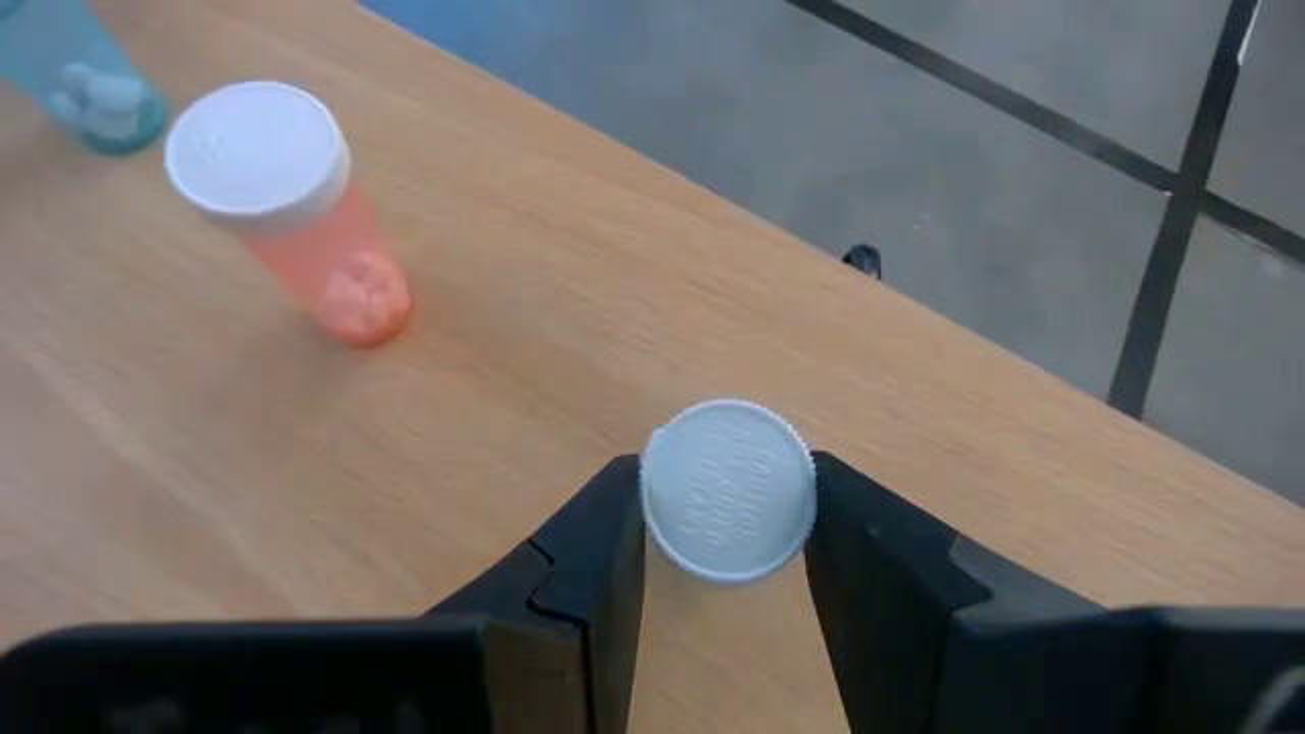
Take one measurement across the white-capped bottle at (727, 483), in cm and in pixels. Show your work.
Physical size ~ 2.6 cm
Edge pixels: (727, 400), (727, 582)
Size in the image = 582 - 400 = 182 px
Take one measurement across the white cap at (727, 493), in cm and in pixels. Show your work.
Physical size ~ 2.6 cm
Edge pixels: (727, 400), (727, 582)
Size in the image = 582 - 400 = 182 px
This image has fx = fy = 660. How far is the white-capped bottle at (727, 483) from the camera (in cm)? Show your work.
Depth = focal length * physical size / size in the image = 660 * 2.6 / 182 = 9.4 cm
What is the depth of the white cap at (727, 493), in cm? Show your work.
Depth = focal length * physical size / size in the image = 660 * 2.6 / 182 = 9.4 cm
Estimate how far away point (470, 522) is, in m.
0.148
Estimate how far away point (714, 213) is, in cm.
18.2
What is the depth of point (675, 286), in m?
0.173
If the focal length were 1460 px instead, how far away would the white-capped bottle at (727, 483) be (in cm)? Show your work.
Depth = focal length * physical size / size in the image = 1460 * 2.6 / 182 = 20.9 cm
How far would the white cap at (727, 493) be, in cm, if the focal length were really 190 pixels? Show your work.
Depth = focal length * physical size / size in the image = 190 * 2.6 / 182 = 2.7 cm
